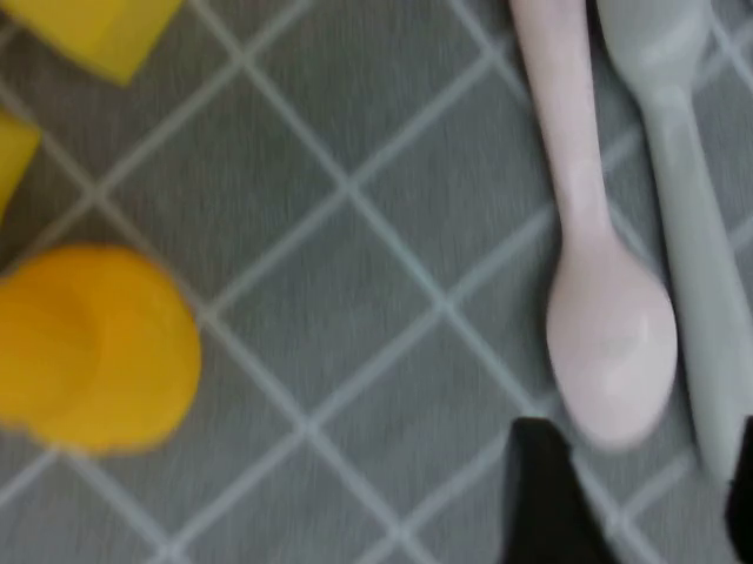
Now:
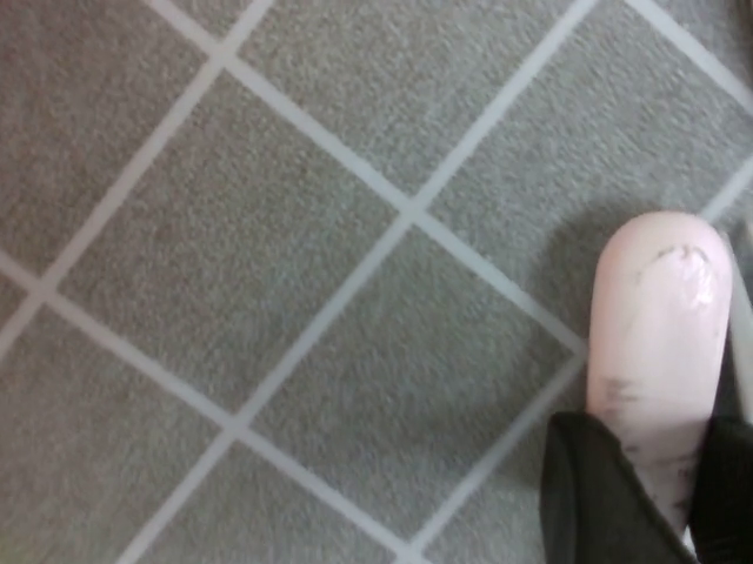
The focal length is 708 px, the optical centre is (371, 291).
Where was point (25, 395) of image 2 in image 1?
out of view
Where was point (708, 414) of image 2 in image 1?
moved
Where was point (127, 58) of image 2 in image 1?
out of view
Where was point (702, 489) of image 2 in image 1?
on the gripper
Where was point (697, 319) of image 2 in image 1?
out of view
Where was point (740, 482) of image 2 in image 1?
on the gripper
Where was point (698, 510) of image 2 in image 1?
on the gripper
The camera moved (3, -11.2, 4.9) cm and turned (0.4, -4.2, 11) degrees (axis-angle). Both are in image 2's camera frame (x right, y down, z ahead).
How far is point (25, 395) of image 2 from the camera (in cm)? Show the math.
Match in image 1: out of view, so can't triangulate
Depth by eye ≈ 12.9 cm
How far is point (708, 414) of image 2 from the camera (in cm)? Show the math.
Match in image 1: it moved, so can't triangulate
Depth by eye ≈ 11.4 cm
